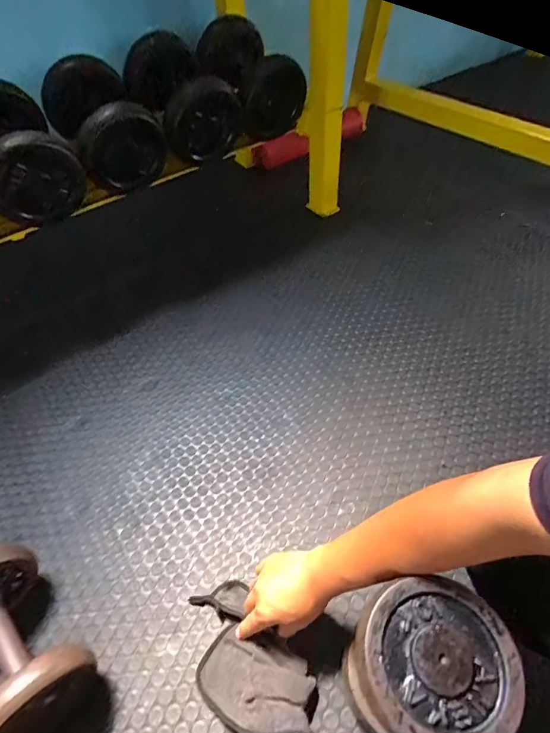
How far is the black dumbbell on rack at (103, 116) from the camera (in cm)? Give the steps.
Edge pixels: (58, 60), (150, 184)
Physical size: about 31.2 cm
Size in pixels = sqrt((150 - 58)^2 + (184 - 60)^2) = 154 px
Focal length: about 420 px
Distance = focal length * physical size / size in pixels = 420 * 31.2 / 154 = 85.1 cm
